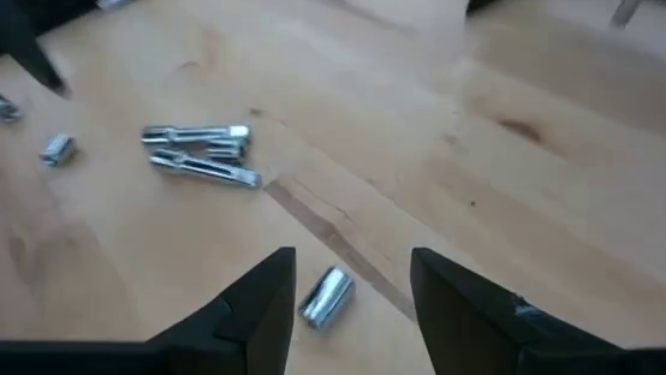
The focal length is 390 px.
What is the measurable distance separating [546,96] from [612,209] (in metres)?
0.087

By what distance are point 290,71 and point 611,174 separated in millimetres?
217

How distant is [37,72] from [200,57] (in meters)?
0.195

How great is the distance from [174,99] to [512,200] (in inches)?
9.59

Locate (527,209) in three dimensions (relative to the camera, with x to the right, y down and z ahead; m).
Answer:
(0.100, 0.012, 0.203)

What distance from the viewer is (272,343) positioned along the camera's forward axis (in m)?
0.074

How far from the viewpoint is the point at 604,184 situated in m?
0.208

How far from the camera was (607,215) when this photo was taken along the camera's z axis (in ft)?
0.645

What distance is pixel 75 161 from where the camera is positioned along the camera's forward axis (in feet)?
0.861

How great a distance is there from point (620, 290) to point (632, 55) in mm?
178

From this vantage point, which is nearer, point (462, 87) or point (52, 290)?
point (52, 290)

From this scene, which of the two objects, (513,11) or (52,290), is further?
(513,11)

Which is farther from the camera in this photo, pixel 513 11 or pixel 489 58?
pixel 513 11

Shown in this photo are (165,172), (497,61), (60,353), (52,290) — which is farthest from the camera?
(497,61)

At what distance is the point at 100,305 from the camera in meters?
0.194

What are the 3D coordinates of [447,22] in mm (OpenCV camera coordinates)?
(91, -132, 314)

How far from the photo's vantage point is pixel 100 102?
0.301m

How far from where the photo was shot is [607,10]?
30.1 centimetres

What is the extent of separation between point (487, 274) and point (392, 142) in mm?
97

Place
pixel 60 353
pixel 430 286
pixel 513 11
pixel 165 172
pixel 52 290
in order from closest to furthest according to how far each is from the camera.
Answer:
1. pixel 60 353
2. pixel 430 286
3. pixel 52 290
4. pixel 165 172
5. pixel 513 11

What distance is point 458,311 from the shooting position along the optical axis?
7.8cm

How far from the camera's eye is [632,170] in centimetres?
21.2

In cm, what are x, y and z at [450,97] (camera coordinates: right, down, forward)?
(7.7, -5.9, 26.1)
